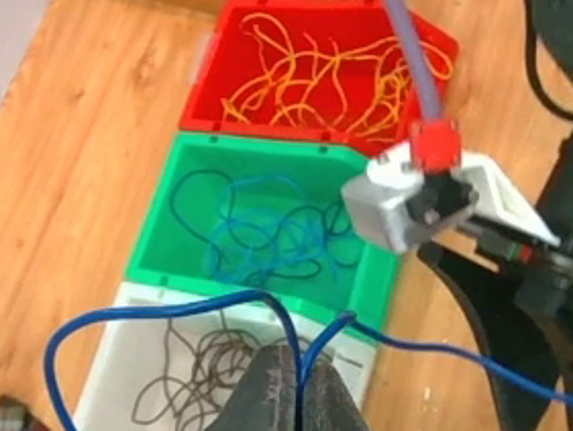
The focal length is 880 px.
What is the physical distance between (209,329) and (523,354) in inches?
11.19

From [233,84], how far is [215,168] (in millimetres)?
69

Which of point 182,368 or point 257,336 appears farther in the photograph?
point 182,368

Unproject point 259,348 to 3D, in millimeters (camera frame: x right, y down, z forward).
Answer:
(-19, 98, 645)

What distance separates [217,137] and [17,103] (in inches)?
11.93

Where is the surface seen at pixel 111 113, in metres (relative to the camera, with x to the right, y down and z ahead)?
(-0.159, -0.092, 0.812)

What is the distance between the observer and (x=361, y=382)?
0.586m

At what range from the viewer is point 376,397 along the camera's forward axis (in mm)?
608

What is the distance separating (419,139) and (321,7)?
35.4 cm

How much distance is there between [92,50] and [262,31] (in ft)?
0.750

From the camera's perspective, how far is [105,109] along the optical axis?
81.6 cm

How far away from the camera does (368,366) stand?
58.8 cm

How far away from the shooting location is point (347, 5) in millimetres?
660

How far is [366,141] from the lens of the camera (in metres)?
0.615

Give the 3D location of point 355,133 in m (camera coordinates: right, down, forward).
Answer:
(0.053, -0.061, 0.670)

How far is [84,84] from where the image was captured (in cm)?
83.9

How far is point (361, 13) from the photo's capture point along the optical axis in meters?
0.660

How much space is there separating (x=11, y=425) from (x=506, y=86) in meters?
0.469

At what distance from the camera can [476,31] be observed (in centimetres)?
70.2
